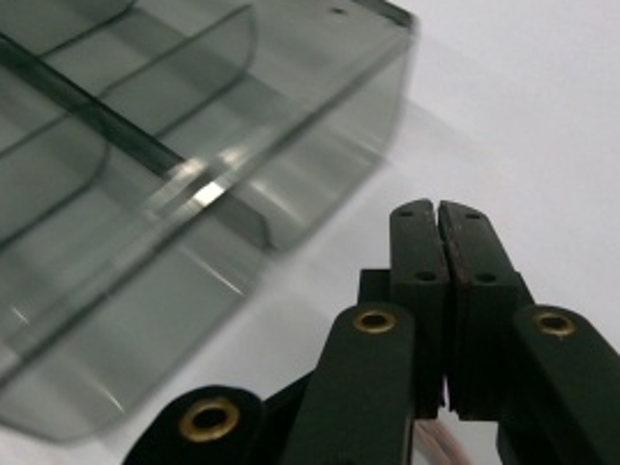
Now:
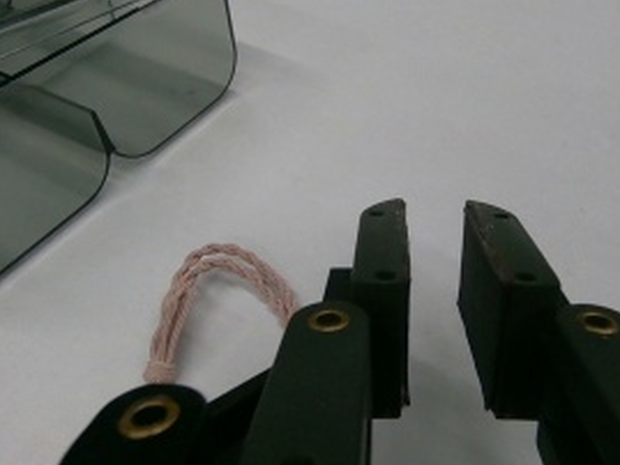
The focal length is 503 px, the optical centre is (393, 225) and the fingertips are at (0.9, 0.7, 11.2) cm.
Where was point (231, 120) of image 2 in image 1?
[383, 200]
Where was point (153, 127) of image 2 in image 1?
[309, 212]
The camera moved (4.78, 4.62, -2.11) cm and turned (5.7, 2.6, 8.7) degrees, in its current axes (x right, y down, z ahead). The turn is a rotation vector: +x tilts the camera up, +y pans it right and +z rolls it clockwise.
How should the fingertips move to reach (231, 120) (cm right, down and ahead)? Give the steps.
In image 1: (383, 200)
Lens distortion: small
Corrected for the turn = (383, 200) rotated by (-5.7, -2.6, -8.7) degrees = (360, 253)
Disparity in y = 253 − 120 = 133 px
Pixels from centre = 253 − 225 = 28 px
Depth = (focal length × move down − pixels from centre × move ahead) ÷ disparity = (503 × 4.62 − 28 × (-2.11)) ÷ 133 = (2323.86 − (-59.08)) ÷ 133 = 2382.94 ÷ 133 = 17.9 cm
Right of the camera = (x − centre x) × depth ÷ focal length = (231 − 393) × 17.9 ÷ 503 = -5.8 cm
Down from the camera = (y − centre y) × depth ÷ focal length = (120 − 225) × 17.9 ÷ 503 = -3.7 cm
From the fingertips = (right, down, depth) − fingertips = (-5.8, -3.7, 17.9) − (0.9, 0.7, 11.2) = (-6.7, -4.4, 6.7) cm
Between the fingers? no
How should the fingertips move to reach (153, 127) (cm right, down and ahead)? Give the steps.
In image 1: (309, 212)
Lens distortion: small
Corrected for the turn = (309, 212) rotated by (-5.7, -2.6, -8.7) degrees = (288, 277)
Disparity in y = 277 − 127 = 150 px
Pixels from centre = 277 − 225 = 52 px
Depth = (focal length × move down − pixels from centre × move ahead) ÷ disparity = (503 × 4.62 − 52 × (-2.11)) ÷ 150 = (2323.86 − (-109.72)) ÷ 150 = 2433.58 ÷ 150 = 16.2 cm
Right of the camera = (x − centre x) × depth ÷ focal length = (153 − 393) × 16.2 ÷ 503 = -7.7 cm
Down from the camera = (y − centre y) × depth ÷ focal length = (127 − 225) × 16.2 ÷ 503 = -3.2 cm
From the fingertips = (right, down, depth) − fingertips = (-7.7, -3.2, 16.2) − (0.9, 0.7, 11.2) = (-8.6, -3.9, 5.0) cm
Between the fingers? no
